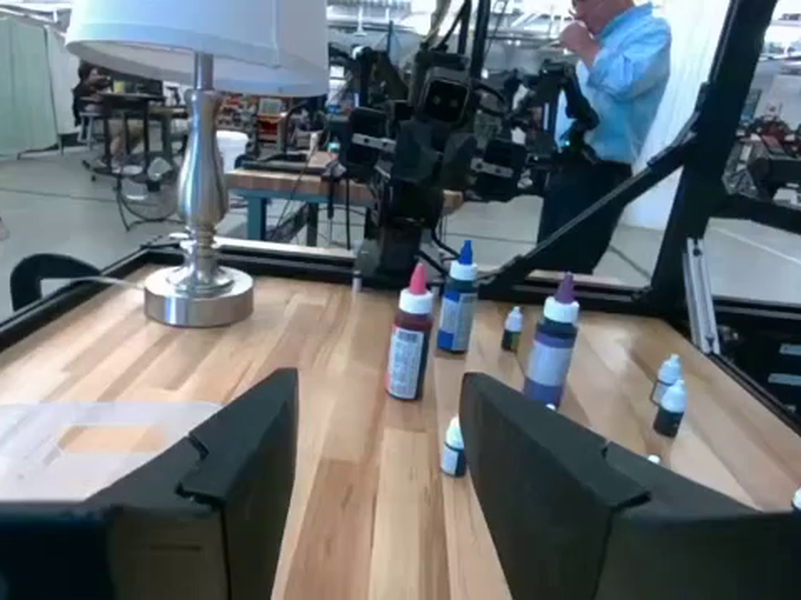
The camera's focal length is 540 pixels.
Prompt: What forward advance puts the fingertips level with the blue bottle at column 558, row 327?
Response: The blue bottle at column 558, row 327: 12.7 inches.

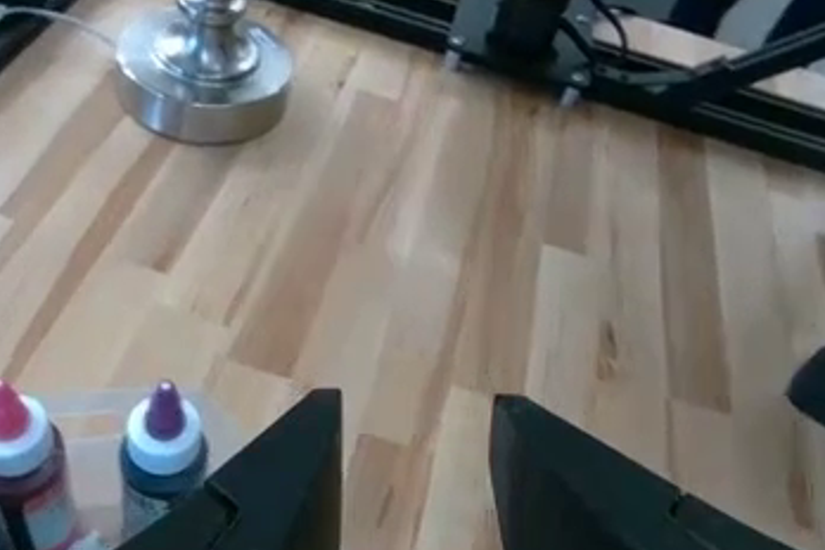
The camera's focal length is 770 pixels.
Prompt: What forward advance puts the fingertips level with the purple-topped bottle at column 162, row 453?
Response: The purple-topped bottle at column 162, row 453: 6.1 inches.

